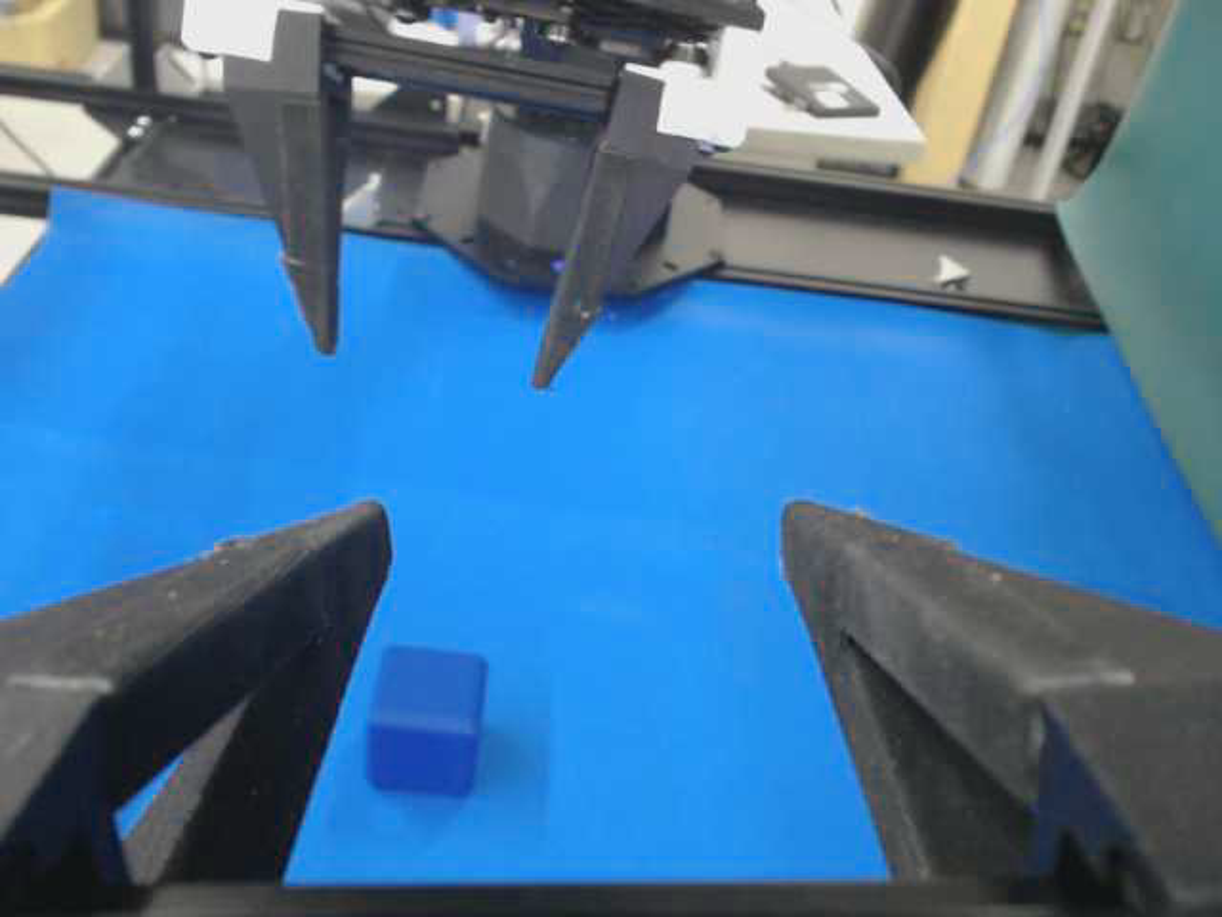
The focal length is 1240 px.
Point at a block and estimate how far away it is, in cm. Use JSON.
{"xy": [424, 719], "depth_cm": 42.6}
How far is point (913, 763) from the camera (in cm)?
13.0
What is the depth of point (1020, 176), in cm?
269.7
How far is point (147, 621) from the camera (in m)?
0.104
